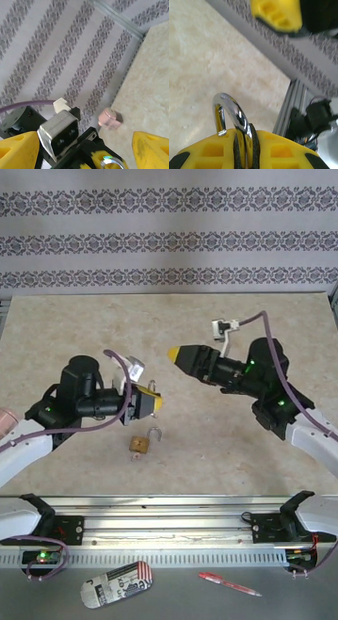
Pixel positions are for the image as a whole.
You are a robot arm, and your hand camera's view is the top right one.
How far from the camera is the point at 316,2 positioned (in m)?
0.125

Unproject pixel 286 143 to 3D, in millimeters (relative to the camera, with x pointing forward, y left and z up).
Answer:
(74, -16, -30)

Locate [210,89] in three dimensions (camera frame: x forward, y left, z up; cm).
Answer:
(39.3, 11.9, -1.3)

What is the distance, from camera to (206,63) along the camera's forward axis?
442mm

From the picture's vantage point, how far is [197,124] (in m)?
0.318

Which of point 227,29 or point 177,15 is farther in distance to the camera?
point 227,29

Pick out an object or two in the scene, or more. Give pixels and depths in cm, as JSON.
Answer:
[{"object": "key", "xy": [230, 112], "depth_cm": 7.5}]

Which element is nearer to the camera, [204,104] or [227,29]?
[204,104]

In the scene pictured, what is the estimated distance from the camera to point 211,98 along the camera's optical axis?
1.247ft

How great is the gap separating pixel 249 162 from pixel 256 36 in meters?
0.698

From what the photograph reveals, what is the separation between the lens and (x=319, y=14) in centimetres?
12.6

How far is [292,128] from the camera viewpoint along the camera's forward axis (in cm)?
47.7

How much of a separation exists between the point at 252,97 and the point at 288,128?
0.508 ft

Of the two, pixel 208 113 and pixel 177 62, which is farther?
pixel 177 62

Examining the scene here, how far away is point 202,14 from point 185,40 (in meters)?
0.201

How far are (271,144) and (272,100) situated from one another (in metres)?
0.464

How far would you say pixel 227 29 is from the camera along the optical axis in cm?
62.6

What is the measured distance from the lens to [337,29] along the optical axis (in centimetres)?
12.1
